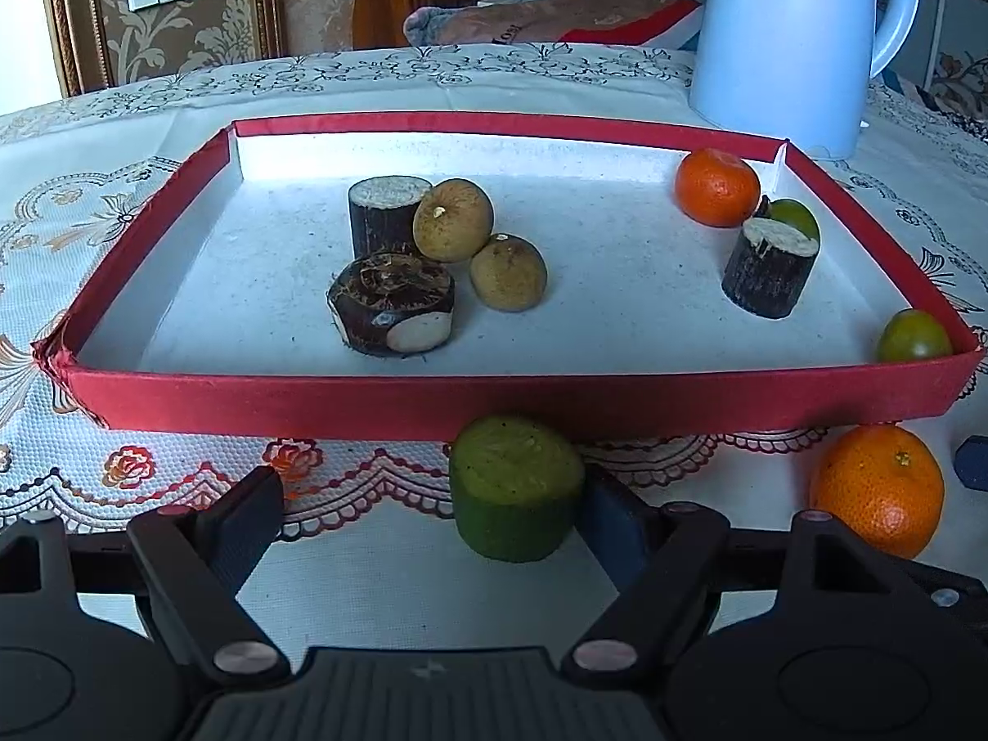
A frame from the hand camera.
Operator: To shift the view from the brown fruit at (454, 216) toward the pale blue kettle at (790, 47), should the camera pan left or right?
A) right B) left
Robot: A
Operator: To get the pale blue kettle at (790, 47) sliding toward the brown fruit at (454, 216), which side of it do I hit, left or right, camera view?
A) right B) left
Robot: A
Operator: Calling sorted(objects, key=lambda o: o.y) on pixel coordinates with y pointing down, which is first, the brown fruit at (454, 216) or the pale blue kettle at (790, 47)?
A) the brown fruit B) the pale blue kettle
Robot: B
